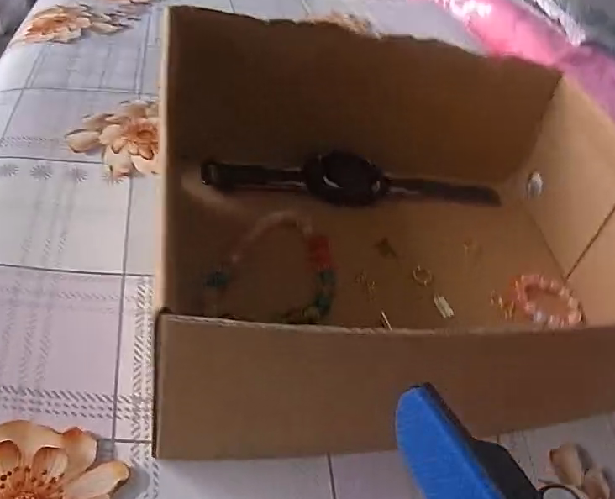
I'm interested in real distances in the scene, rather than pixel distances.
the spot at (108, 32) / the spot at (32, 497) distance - 0.449 m
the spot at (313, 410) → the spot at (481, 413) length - 0.088 m
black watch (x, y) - (338, 177)
